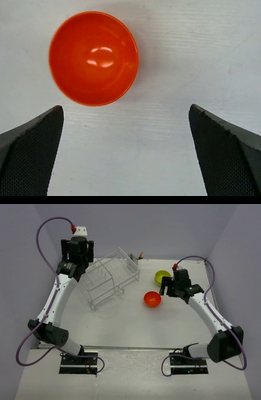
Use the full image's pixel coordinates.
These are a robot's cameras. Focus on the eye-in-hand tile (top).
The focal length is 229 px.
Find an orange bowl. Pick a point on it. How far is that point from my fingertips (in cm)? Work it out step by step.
Where the fingertips would meet: pixel (126, 104), depth ≈ 14.9 cm
Orange bowl: pixel (94, 57), depth ≈ 30.6 cm
Forward = object depth - fingertip depth = 30.6 - 14.9 = 15.7 cm
Right of the fingertips ≈ -4.5 cm
Down from the fingertips ≈ -4.4 cm
Straight-line distance = sqrt(forward^2 + right^2 + down^2) = sqrt(15.7^2 + (-4.5)^2 + (-4.4)^2) = 16.9 cm
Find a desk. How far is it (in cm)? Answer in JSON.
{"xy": [239, 33], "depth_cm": 28.5}
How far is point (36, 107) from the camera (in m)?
0.357
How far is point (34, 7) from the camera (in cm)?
34.0
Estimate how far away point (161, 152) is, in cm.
32.2
